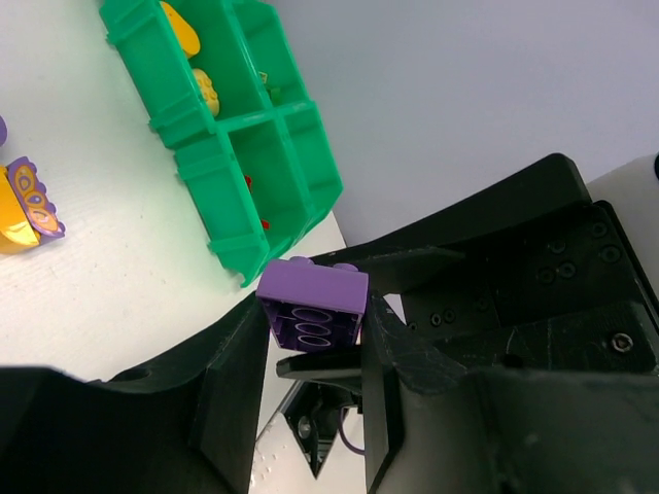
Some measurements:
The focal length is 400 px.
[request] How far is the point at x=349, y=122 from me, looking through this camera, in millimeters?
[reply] 728
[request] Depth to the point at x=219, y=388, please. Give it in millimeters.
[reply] 78
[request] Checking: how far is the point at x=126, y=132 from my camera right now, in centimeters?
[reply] 40
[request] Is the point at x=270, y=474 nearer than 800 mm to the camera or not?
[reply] Yep
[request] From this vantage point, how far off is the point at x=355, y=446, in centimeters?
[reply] 66
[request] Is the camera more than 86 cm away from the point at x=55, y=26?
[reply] Nope
